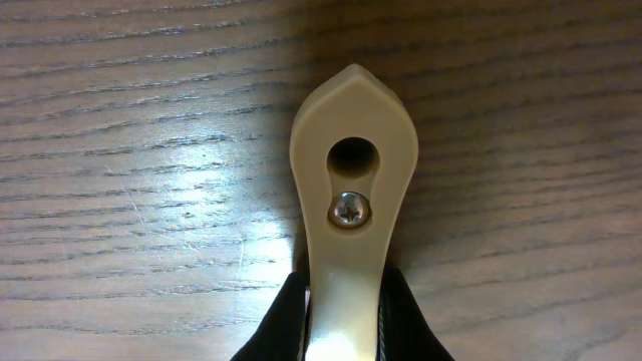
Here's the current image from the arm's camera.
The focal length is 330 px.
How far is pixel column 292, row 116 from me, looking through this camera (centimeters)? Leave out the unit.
7.6
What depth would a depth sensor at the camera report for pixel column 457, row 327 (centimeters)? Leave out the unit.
10.6
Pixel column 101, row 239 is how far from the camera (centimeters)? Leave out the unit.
9.5
